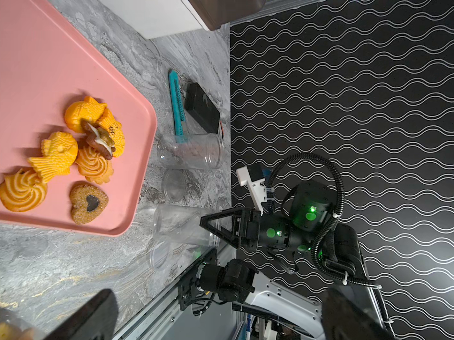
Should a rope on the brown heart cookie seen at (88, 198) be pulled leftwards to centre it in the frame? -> no
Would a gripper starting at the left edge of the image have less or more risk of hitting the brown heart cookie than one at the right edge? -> more
